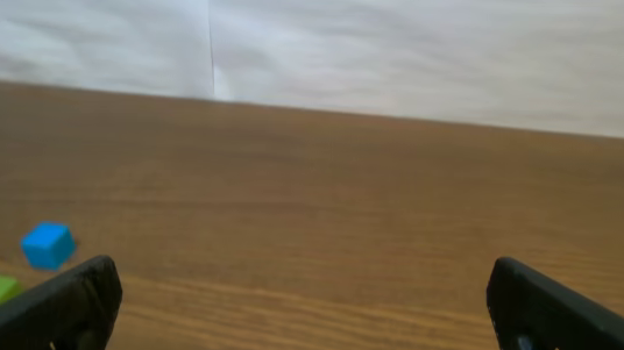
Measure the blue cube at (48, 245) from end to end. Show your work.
Actual size ~ 3.7 cm
Edge pixels: (35, 229), (63, 262)
Size in pixels = sqrt((63 - 35)**2 + (262 - 229)**2) = 43 px
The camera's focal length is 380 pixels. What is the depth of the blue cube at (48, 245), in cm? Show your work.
Depth = focal length * actual size / size in pixels = 380 * 3.7 / 43 = 32.7 cm
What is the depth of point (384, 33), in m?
0.57
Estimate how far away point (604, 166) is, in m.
0.52
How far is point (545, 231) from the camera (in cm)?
39.4
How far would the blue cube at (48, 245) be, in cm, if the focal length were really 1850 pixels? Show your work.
Depth = focal length * actual size / size in pixels = 1850 * 3.7 / 43 = 159.2 cm
